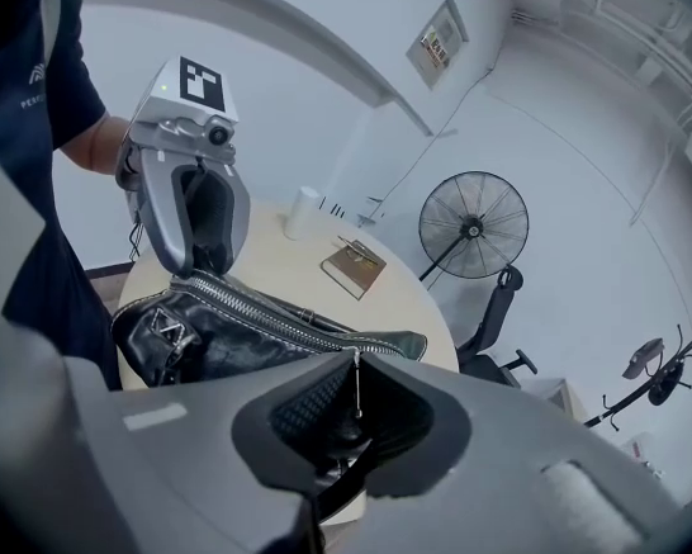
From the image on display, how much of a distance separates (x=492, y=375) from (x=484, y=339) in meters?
0.36

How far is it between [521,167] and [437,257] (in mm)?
1034

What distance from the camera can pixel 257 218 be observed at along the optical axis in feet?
1.99

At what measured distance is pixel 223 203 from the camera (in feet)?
0.51

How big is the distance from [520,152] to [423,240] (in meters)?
1.11

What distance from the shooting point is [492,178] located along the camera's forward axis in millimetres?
912

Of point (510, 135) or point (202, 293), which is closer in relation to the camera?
point (202, 293)

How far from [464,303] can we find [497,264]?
0.56 metres

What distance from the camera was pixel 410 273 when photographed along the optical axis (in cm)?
86.2

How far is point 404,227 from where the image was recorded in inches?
69.12

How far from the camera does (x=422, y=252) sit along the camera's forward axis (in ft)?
5.69

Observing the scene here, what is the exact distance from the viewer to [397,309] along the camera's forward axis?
640mm

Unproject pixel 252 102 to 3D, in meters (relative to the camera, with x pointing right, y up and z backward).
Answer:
(-0.443, 0.780, -0.622)

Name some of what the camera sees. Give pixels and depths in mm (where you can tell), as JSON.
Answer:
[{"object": "fan", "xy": [472, 227], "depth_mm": 1106}, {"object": "zipper", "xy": [270, 316]}]

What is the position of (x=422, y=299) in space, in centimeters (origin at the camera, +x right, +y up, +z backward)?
(31.9, -9.9, -76.4)

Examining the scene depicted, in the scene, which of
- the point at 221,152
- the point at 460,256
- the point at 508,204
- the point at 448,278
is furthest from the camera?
the point at 448,278

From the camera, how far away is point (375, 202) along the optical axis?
173.5 centimetres

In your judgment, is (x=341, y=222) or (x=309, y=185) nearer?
(x=341, y=222)
